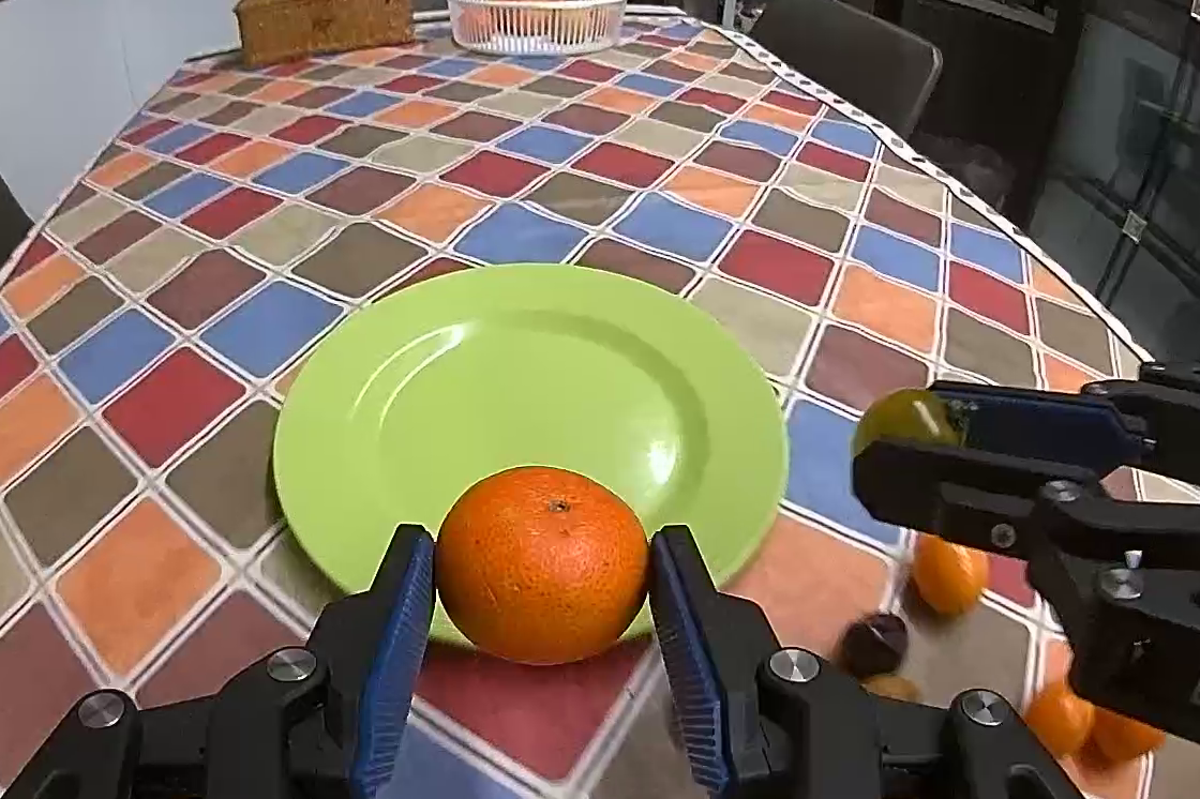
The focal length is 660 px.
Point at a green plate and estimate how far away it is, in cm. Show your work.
Position in the image: (462, 378)
Edges: (277, 432), (782, 419)
Apparent span = sqrt((782 - 277)^2 + (432 - 419)^2) = 505 px
Actual span: about 22.0 cm
Distance = focal length * actual span / apparent span = 660 * 22.0 / 505 = 28.8 cm
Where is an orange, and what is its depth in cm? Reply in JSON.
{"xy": [539, 553], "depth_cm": 11.0}
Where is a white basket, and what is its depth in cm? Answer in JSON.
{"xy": [587, 20], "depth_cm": 78.2}
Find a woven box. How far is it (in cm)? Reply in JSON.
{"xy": [361, 11], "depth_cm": 79.5}
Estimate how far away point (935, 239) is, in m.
0.45
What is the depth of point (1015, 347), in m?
0.35
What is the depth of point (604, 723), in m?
0.20
